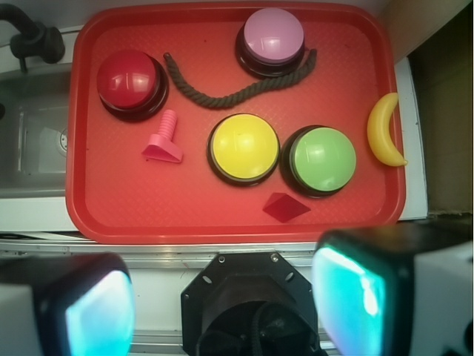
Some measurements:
To get the yellow banana at (386, 130) over to the red tray at (148, 216), would it have to go right or left in the image?
Options: right | left
Answer: left
The red tray at (148, 216) is the target. Which way does the yellow button at (244, 145) have to move in the image to reach it, right or left?
Options: left | right
Answer: left
Horizontally in the photo, is the path from the red button at (129, 78) to the yellow button at (244, 145) to the right or to the left?
Options: right | left
Answer: right
Reply with right or left: which side of the pink bolt-like toy at (164, 142) is the red wedge block at (286, 207) on in the image?
Options: right | left
Answer: right
The yellow banana at (386, 130) is fixed in place; which horizontal direction should the pink button at (272, 38) be shifted to reach it?
Options: right | left
Answer: right
